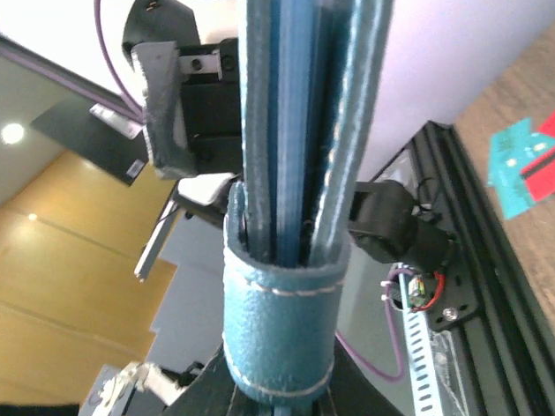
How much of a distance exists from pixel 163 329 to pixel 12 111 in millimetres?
2346

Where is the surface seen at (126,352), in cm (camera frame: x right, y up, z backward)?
(-135.7, -130.6, -305.7)

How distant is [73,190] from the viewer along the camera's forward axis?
3.412 m

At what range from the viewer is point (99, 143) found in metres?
0.835

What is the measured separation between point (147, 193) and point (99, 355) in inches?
62.93

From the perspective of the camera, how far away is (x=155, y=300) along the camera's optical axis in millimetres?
3306

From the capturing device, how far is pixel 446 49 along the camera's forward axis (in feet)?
1.877

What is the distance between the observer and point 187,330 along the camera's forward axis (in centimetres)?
326.4

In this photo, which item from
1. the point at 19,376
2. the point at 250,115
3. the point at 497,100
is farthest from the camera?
the point at 19,376

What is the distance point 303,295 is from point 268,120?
2.4 cm

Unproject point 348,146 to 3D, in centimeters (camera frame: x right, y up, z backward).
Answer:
(0.9, 0.8, -4.5)

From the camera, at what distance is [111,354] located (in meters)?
3.014

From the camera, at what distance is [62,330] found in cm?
296.8

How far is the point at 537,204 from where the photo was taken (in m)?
0.368

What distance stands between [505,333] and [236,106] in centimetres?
33.8

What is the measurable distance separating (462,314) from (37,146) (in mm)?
3905

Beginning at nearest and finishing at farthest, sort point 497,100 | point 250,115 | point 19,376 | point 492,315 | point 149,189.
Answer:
point 250,115 < point 492,315 < point 497,100 < point 19,376 < point 149,189

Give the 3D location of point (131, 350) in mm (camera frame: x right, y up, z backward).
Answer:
(-1324, -1288, -3074)

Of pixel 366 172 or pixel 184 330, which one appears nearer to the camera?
pixel 366 172

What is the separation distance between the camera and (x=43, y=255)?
3.141 m

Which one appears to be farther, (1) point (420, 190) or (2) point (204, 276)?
(2) point (204, 276)

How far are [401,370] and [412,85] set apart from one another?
0.475 m

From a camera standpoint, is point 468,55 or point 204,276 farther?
point 204,276
